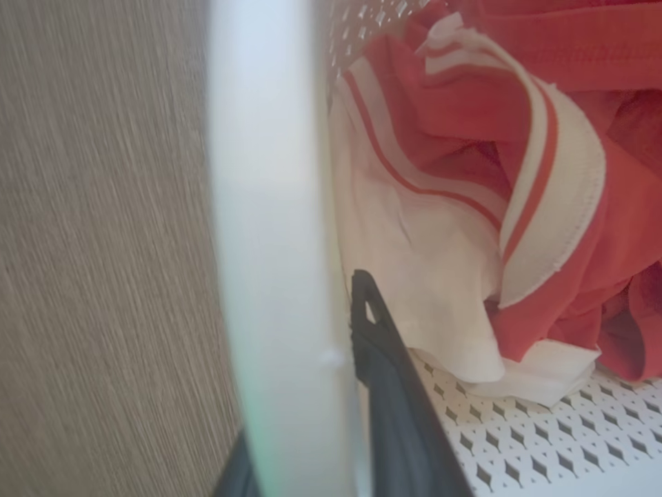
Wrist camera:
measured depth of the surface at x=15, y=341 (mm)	218
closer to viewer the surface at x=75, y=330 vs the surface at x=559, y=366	surface at x=559, y=366
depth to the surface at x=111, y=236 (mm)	209
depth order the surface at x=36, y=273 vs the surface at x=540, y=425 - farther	surface at x=36, y=273
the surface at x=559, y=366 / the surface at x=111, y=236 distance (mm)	252
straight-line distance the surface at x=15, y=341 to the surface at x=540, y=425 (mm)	303
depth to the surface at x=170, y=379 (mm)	237
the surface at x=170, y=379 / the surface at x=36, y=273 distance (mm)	105
